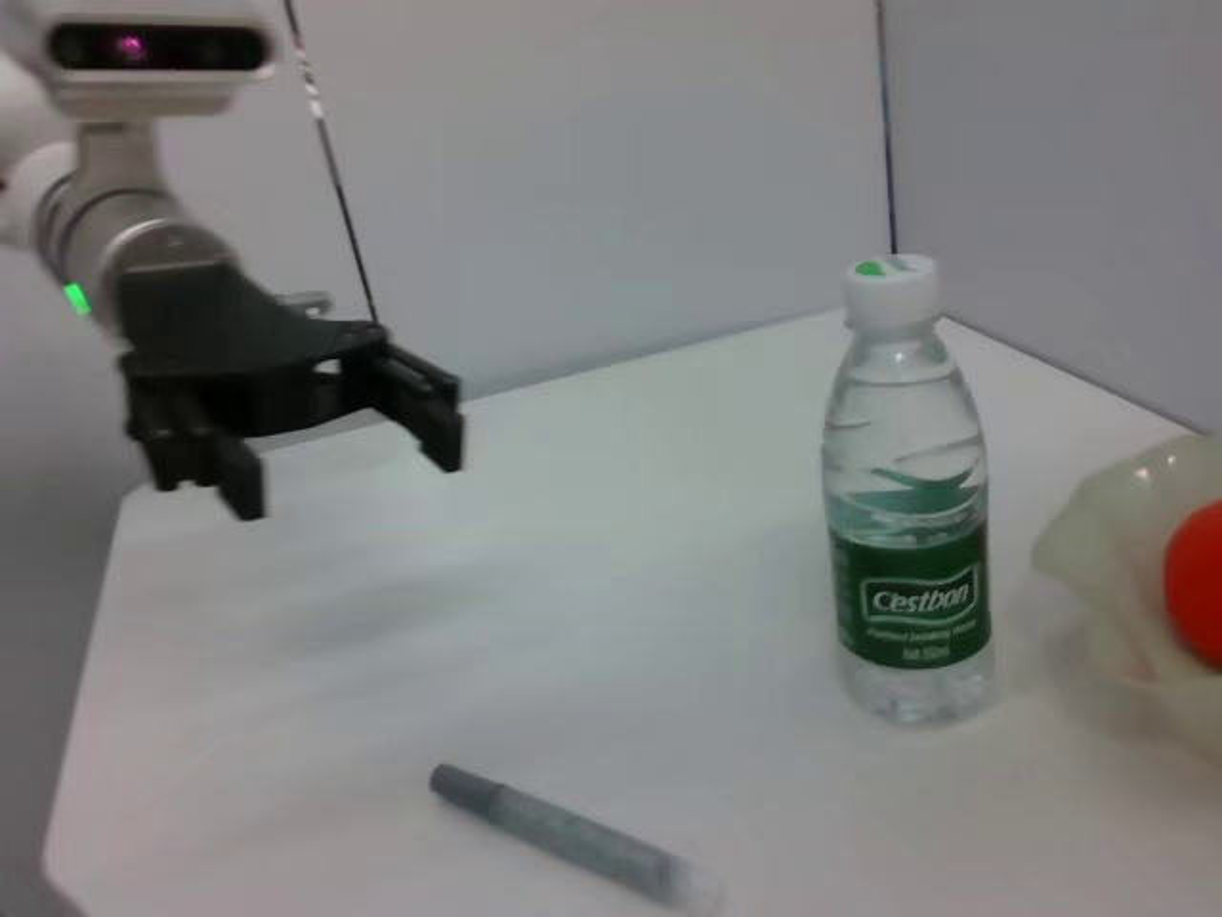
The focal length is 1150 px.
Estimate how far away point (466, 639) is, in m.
0.56
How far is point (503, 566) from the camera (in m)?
0.62
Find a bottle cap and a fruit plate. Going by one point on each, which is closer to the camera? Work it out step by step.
Bottle cap: pixel (892, 287), depth ≈ 39.0 cm
Fruit plate: pixel (1100, 549), depth ≈ 47.0 cm
Compare the depths: 39.0 < 47.0
Closer to the camera: bottle cap
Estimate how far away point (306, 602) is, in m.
0.62
